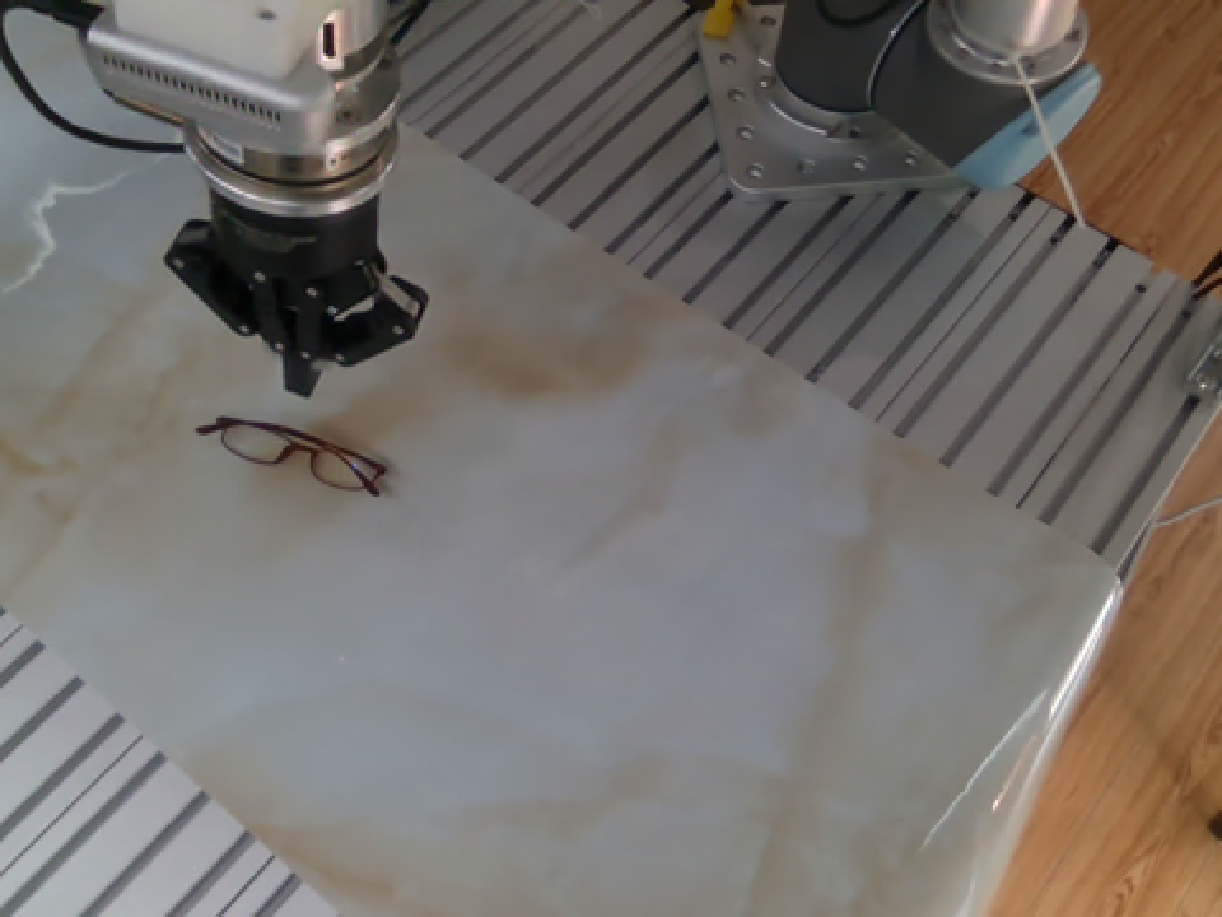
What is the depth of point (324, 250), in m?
0.52
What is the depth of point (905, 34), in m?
0.89
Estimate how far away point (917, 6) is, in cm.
89.1
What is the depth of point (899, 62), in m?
0.90
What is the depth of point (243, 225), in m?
0.51
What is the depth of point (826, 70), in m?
0.96
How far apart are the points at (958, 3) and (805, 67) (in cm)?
17.5
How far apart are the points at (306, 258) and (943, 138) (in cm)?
56.6
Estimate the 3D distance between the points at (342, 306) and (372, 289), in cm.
2.3
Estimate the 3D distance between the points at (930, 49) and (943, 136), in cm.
6.7
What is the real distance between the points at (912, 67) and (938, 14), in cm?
4.8
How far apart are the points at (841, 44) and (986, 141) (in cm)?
14.4
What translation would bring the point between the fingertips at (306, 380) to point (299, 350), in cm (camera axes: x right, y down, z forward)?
0.3, -1.4, -2.8
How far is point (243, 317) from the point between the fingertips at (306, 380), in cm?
6.4
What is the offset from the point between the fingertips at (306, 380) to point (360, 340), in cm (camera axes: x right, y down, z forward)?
4.2, -1.6, -6.2
